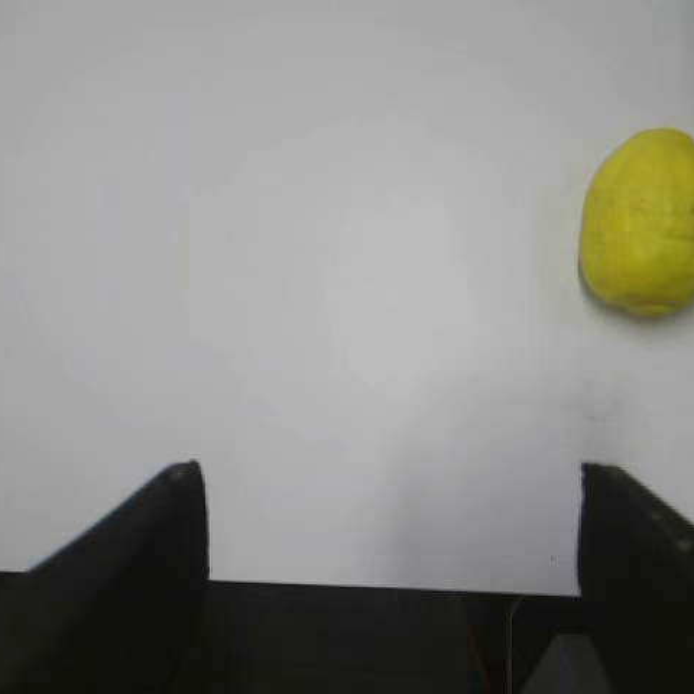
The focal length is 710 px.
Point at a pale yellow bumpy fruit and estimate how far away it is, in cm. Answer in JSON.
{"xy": [655, 208], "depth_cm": 27.8}
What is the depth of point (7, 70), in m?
0.409
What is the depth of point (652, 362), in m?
0.329
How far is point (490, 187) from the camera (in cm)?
35.7
